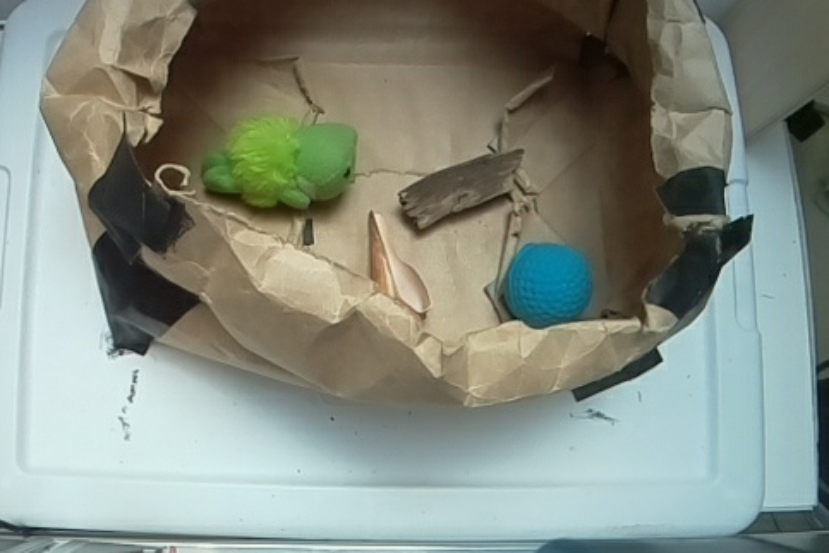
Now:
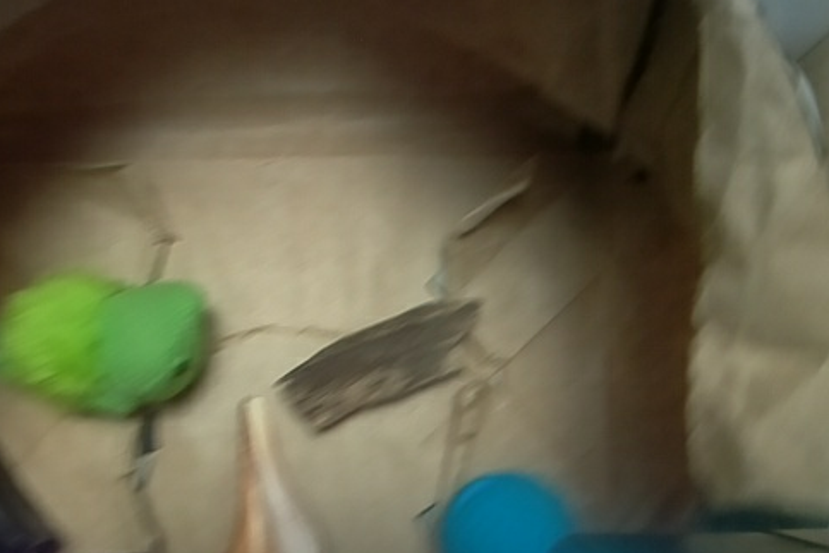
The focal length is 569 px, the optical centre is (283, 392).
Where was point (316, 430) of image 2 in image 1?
[419, 230]
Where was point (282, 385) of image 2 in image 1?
[398, 199]
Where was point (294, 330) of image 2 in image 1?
[402, 171]
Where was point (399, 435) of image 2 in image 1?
[471, 236]
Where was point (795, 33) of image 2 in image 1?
[712, 3]
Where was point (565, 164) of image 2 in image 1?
[571, 75]
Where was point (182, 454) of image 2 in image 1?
[332, 243]
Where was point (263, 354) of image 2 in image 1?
[382, 185]
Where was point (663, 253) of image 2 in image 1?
[631, 128]
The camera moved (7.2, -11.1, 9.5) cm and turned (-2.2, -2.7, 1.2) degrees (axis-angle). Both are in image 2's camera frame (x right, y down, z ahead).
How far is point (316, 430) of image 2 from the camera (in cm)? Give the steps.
Same point in image 1: (419, 230)
Lens distortion: small
With the camera's turn undone = (419, 230) rotated by (2.2, 2.7, -1.2) degrees = (446, 201)
Shift in y = 201 − 430 = -229 px
Pixels from centre = 201 − 392 = -191 px
Depth = (focal length × move down − pixels from centre × move ahead) / shift = (569 × (-11.1) − (-191) × 9.5) / (-229) = (-6315.9 − (-1814.5)) / (-229) = -4501.4 / (-229) = 19.7 cm
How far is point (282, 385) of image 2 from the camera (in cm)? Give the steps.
Same point in image 1: (398, 199)
Lens distortion: small
With the camera's turn undone = (398, 199) rotated by (2.2, 2.7, -1.2) degrees = (424, 169)
Shift in y = 169 − 385 = -216 px
Pixels from centre = 169 − 392 = -223 px
Depth = (focal length × move down − pixels from centre × move ahead) / shift = (569 × (-11.1) − (-223) × 9.5) / (-216) = (-6315.9 − (-2118.5)) / (-216) = -4197.4 / (-216) = 19.4 cm
